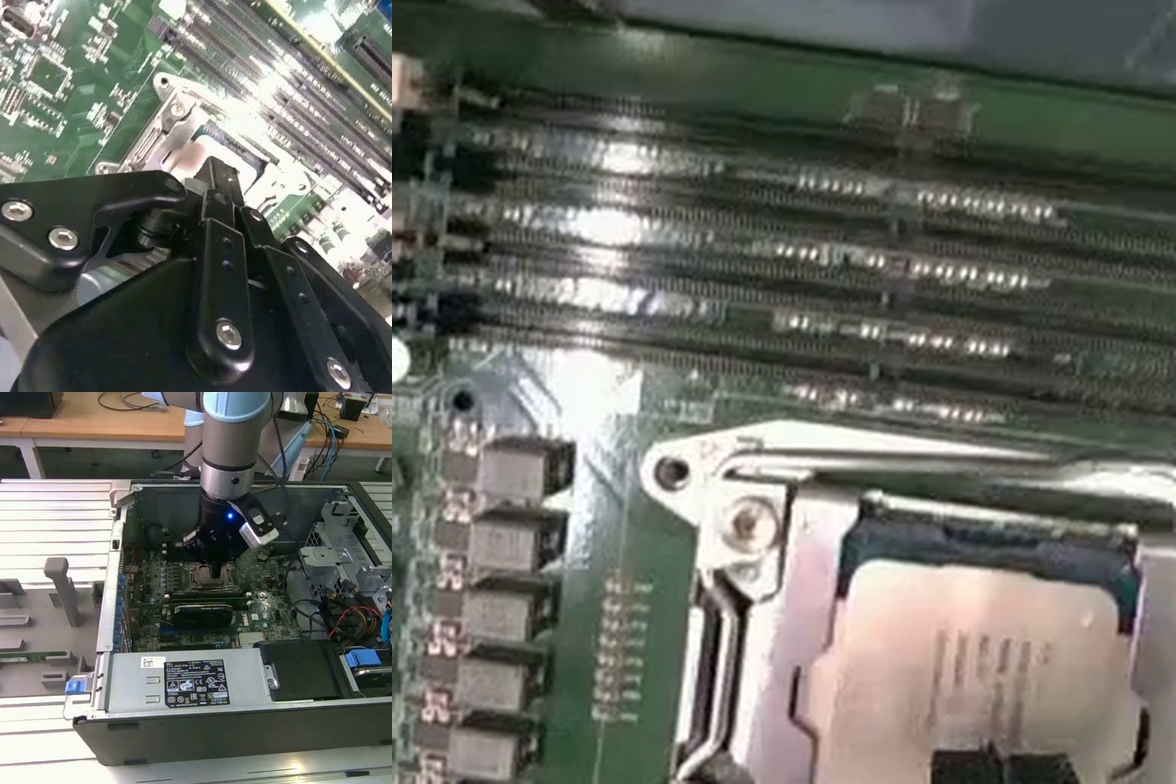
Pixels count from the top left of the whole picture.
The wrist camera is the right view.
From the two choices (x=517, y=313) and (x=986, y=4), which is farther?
(x=517, y=313)

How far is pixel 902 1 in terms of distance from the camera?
0.154 m

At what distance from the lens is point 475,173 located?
176 mm

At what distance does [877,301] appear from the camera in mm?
175

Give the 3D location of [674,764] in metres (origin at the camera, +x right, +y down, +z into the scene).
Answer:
(-0.016, 0.055, 0.183)

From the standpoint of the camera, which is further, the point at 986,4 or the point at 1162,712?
the point at 1162,712

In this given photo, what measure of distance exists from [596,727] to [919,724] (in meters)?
0.050

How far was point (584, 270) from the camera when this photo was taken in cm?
18.0

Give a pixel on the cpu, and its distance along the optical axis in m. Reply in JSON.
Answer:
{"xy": [978, 694], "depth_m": 0.172}

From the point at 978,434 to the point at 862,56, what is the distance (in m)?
0.058

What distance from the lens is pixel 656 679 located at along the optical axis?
18.6cm

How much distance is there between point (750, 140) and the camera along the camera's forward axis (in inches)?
6.88

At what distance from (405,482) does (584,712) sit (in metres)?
0.044

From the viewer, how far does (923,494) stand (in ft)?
0.575

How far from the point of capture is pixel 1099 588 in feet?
0.558

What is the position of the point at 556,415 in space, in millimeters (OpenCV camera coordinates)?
(-33, 3, 184)

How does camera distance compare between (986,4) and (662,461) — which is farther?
(662,461)

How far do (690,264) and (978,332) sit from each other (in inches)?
1.70
